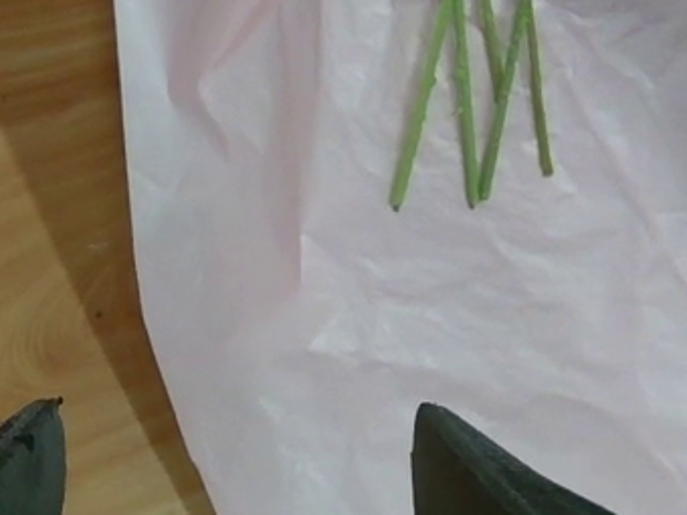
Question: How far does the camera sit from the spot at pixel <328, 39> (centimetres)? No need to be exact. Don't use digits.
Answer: Forty centimetres

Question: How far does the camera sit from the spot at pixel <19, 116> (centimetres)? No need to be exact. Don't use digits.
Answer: Thirty-four centimetres

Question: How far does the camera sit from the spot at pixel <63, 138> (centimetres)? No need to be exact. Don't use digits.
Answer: Thirty-five centimetres

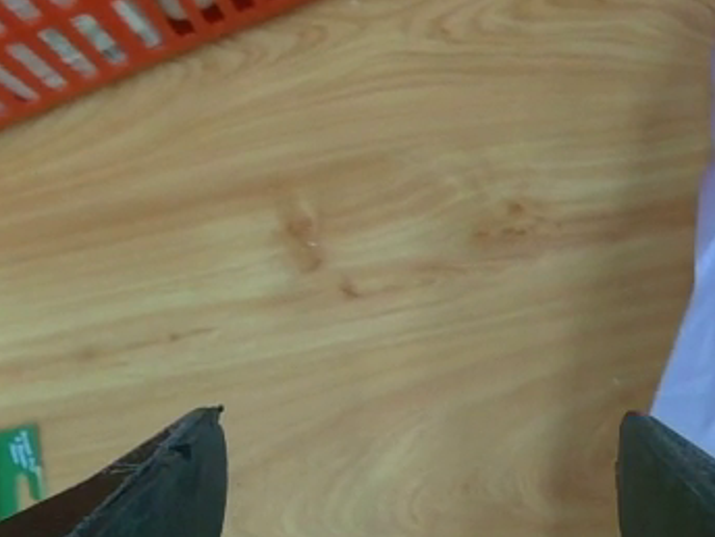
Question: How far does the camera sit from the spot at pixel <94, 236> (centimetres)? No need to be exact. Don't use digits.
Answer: Forty-one centimetres

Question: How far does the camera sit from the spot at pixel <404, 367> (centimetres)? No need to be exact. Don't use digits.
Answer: Thirty-six centimetres

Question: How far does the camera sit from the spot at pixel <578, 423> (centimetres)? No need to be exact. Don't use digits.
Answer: Thirty-four centimetres

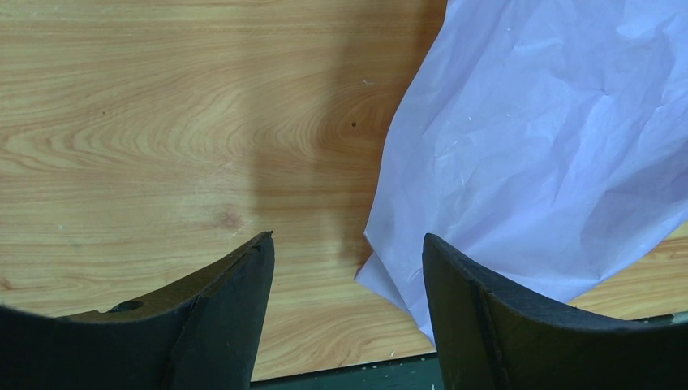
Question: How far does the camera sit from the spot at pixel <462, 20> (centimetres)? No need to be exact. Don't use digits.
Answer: Fifteen centimetres

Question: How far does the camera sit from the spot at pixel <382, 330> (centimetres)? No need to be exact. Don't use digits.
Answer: Twenty-five centimetres

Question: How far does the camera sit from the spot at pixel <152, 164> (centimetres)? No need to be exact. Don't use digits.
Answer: Twenty-one centimetres

